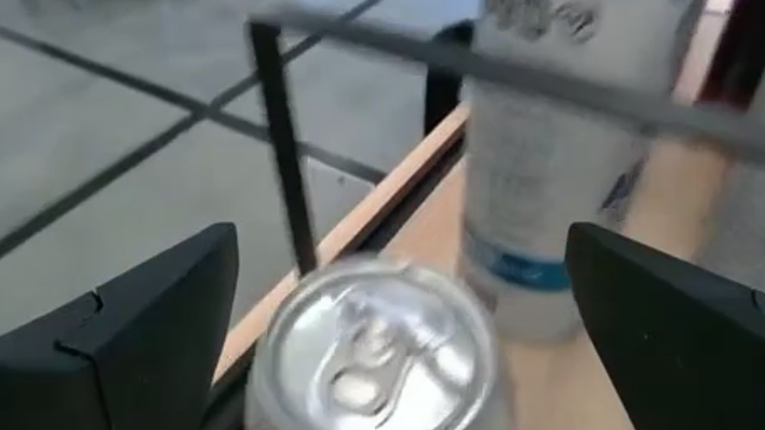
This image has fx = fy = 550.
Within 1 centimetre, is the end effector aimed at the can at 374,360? No.
